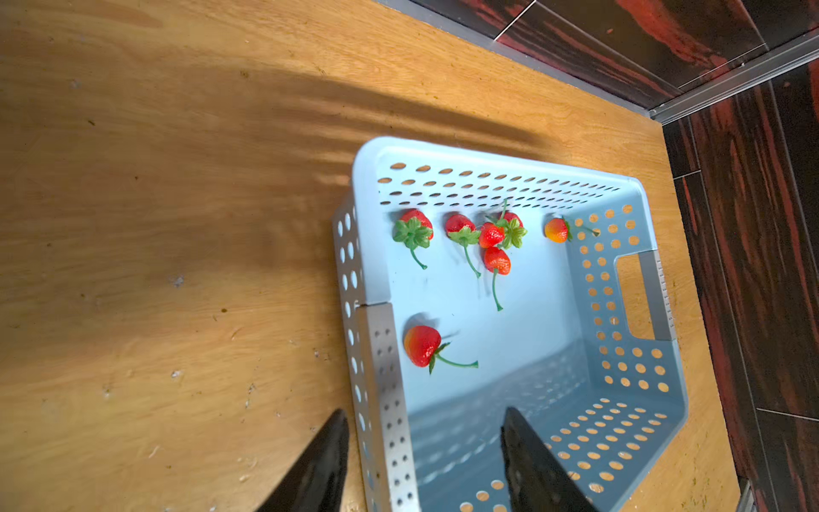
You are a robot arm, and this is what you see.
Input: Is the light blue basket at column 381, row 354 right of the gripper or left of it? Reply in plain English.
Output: Measured against the claw, the light blue basket at column 381, row 354 lies left.
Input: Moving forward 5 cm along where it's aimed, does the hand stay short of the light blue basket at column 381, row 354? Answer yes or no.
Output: no
